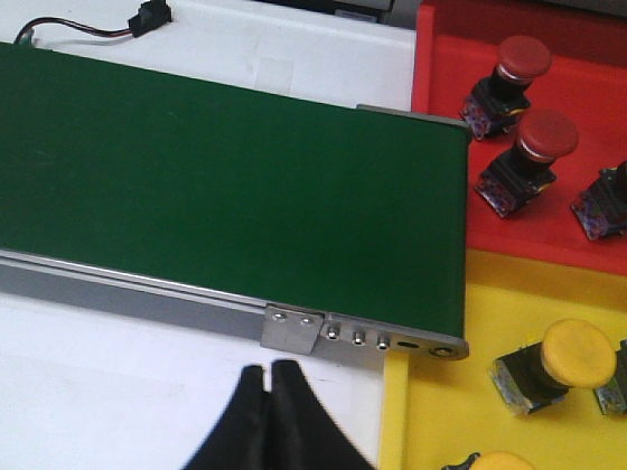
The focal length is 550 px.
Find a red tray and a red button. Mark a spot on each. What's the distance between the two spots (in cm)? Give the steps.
Red tray: at (461, 33), depth ≈ 49.4 cm
Red button: at (523, 56), depth ≈ 38.8 cm
Gap across the image ≈ 6.0 cm
Depth gap = 49.4 − 38.8 = 10.6 cm
Straight-line distance = √(gap across the image² + depth gap²) = √(6.0² + 10.6²) = 12.2 cm
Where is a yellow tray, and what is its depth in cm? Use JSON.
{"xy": [446, 413], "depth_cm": 34.6}
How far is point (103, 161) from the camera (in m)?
0.341
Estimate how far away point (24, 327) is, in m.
0.363
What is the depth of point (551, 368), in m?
0.291
